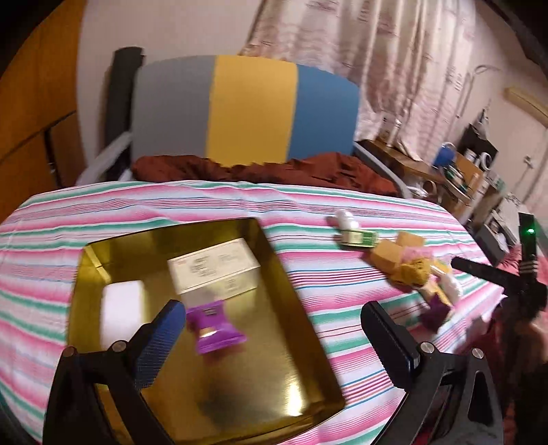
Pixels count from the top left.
Prompt: Find the distance between point (264, 198) and the camera.
Response: 44.0 centimeters

Prompt: I'm wondering how far point (202, 377) is from point (291, 339).
Response: 11.6 centimeters

Prompt: Estimate how far point (270, 268) lies from point (167, 377) in the physical scene.
Response: 19.0 centimeters

Prompt: Which is at less depth: point (270, 268) or point (202, 377)?
Response: point (202, 377)

Prompt: Give me the range from the camera to point (291, 339).
Response: 23.6 centimeters

Prompt: Which is the far one, point (407, 307) or point (346, 206)?
Response: point (346, 206)

